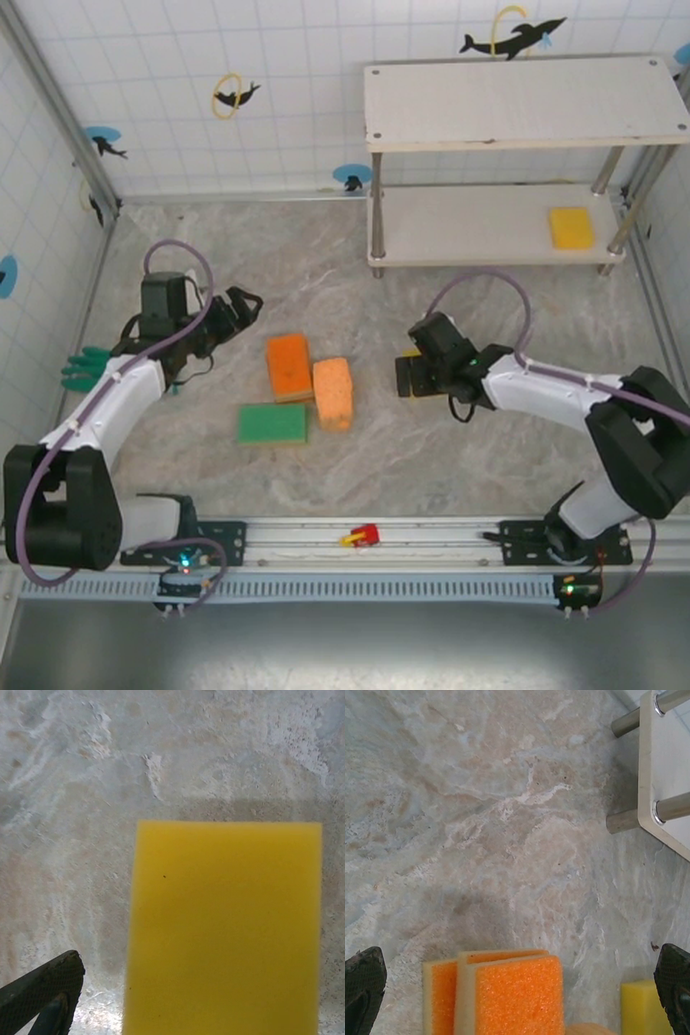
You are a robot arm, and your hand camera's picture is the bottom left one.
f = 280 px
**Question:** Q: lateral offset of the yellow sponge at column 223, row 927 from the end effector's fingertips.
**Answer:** Something like 0.002 m to the right.

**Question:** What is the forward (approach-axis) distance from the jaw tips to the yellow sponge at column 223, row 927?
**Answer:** Still 0.009 m.

